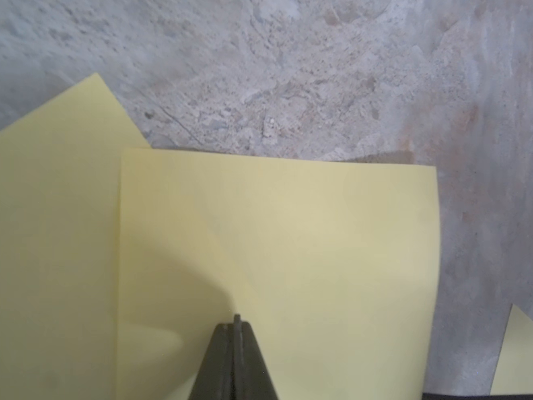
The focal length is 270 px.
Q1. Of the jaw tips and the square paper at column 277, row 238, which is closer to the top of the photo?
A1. The square paper at column 277, row 238

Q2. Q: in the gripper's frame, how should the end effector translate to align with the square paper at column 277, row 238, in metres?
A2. Right by 0.016 m, up by 0.025 m

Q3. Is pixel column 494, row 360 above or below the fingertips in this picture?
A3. Below

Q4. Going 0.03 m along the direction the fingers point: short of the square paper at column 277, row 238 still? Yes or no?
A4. No

